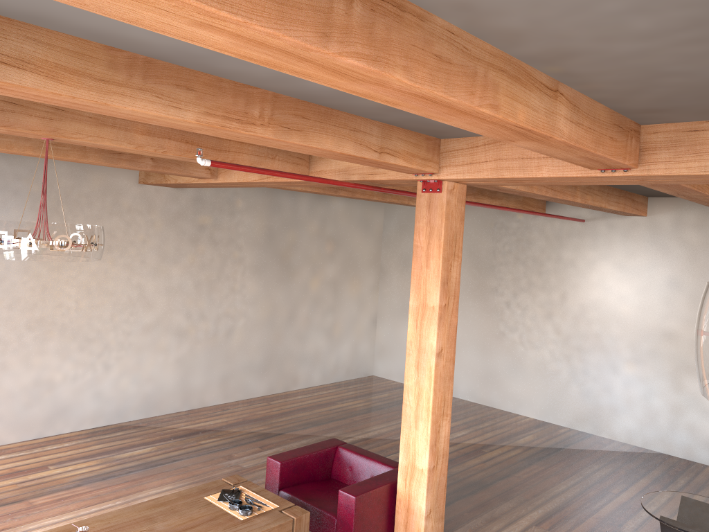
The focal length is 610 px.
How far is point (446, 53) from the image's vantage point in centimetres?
220

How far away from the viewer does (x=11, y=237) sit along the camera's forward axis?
377 centimetres

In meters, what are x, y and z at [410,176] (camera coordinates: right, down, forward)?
(0.45, -0.49, 4.92)

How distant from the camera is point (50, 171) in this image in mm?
7102

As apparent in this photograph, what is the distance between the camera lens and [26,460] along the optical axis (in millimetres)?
6475

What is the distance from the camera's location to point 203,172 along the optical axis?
658 centimetres

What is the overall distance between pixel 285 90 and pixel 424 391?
2675mm

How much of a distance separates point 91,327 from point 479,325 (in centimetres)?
586

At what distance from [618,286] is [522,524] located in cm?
406

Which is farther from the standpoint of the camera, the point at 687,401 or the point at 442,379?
the point at 687,401

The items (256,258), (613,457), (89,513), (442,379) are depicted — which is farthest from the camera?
(256,258)

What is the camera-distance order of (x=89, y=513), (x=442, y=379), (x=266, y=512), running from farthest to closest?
(x=89, y=513) > (x=442, y=379) > (x=266, y=512)

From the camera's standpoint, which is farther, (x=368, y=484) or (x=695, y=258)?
(x=695, y=258)

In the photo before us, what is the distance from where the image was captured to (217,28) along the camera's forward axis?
1.61 m

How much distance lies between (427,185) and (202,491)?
117 inches

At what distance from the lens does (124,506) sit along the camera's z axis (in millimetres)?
5601

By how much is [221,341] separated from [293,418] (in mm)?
1526

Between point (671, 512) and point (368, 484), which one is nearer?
point (671, 512)

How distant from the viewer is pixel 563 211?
9178 mm

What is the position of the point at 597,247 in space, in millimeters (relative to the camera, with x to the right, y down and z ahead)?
(3495, 144, 8808)

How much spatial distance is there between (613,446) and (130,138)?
730cm

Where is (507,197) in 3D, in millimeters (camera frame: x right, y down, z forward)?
(2107, -560, 8466)

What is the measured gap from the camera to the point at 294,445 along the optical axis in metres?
7.49
